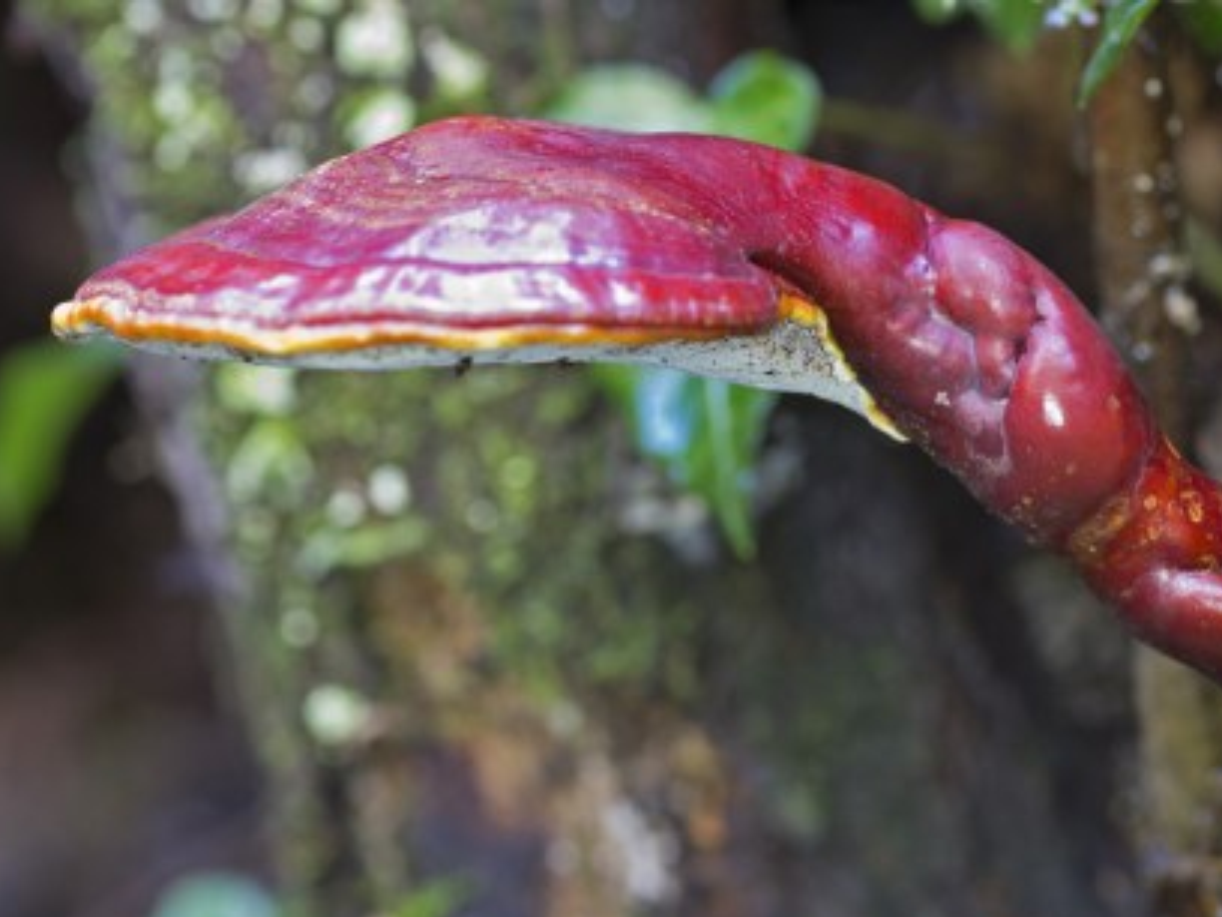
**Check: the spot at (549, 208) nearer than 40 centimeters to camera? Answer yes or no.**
Yes

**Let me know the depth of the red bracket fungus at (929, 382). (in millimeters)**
Around 237 millimeters

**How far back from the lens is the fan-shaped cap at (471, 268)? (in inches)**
Around 8.2 inches

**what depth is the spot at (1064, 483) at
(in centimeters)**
Around 23.7 centimeters

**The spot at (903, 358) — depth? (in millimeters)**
Around 236 millimeters

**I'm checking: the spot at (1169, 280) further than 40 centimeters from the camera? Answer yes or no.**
No

